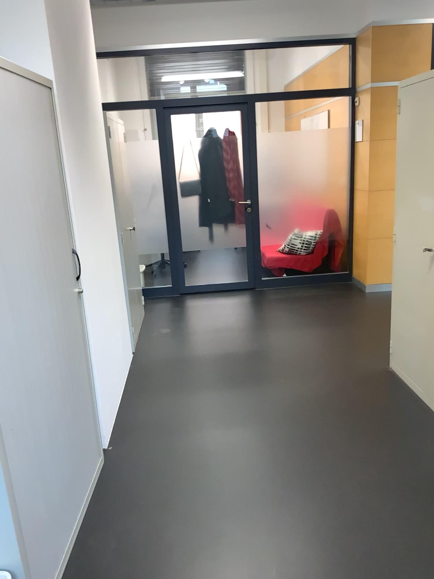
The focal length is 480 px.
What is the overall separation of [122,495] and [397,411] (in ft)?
5.34

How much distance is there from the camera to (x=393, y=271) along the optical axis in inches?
127

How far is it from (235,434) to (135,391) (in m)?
0.89

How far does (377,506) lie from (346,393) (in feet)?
3.37

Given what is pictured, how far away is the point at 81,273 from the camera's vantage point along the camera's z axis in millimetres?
2357

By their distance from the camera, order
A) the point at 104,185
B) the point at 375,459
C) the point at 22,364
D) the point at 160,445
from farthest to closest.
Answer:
the point at 104,185, the point at 160,445, the point at 375,459, the point at 22,364

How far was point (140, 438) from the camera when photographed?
273 cm

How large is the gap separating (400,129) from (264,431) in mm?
1972

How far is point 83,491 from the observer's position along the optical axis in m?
2.24

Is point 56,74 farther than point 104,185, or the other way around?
point 104,185

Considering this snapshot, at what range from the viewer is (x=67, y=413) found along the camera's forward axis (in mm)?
2062

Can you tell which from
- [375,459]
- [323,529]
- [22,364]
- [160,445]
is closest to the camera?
[22,364]

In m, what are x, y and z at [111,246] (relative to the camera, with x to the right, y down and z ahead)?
(-0.74, -0.26, 3.38)

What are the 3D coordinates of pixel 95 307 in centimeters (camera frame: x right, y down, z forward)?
(-68, 14, 269)

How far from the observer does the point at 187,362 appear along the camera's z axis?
374cm

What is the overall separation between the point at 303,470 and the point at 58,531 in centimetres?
115

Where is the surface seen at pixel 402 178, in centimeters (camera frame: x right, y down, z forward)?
(115, -65, 297)

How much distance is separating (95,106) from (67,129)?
0.52 metres

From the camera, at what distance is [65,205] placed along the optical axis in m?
2.19

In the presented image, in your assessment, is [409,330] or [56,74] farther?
[409,330]

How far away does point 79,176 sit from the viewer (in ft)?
8.64

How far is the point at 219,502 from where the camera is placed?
86.1 inches

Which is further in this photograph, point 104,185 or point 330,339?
point 330,339
